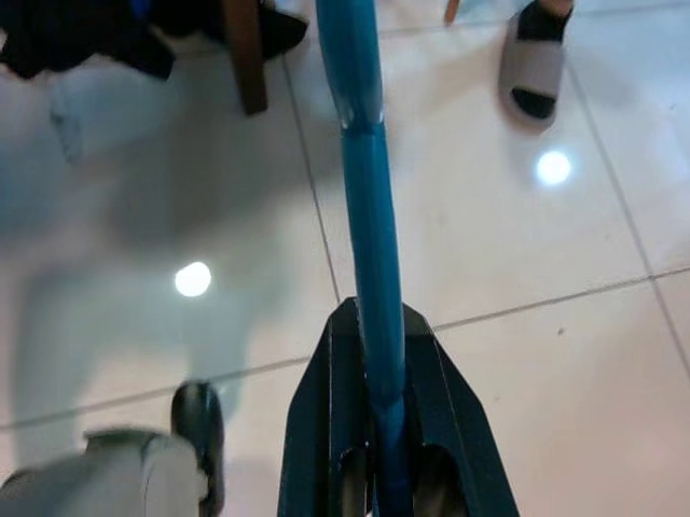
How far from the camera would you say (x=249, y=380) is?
0.669 meters

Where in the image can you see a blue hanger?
[364, 183]

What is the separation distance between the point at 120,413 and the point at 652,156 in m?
1.067

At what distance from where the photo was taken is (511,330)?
2.444ft

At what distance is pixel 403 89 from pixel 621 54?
1.613ft

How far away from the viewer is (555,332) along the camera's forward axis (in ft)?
2.479

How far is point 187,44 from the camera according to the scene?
82.8cm

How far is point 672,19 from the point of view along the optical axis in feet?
3.173

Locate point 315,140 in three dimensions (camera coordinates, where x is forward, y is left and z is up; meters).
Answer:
(0.800, 0.054, 0.201)

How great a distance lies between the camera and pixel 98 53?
0.790m

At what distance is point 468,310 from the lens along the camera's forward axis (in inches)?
29.35

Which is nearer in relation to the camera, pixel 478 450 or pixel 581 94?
pixel 478 450

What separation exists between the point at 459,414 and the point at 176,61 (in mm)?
902

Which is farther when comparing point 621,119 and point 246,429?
point 621,119

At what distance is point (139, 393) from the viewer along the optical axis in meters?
0.652

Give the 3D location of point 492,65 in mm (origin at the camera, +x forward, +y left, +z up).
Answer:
(890, -300, 378)

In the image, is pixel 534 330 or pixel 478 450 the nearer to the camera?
pixel 478 450

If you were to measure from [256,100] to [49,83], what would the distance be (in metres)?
0.366
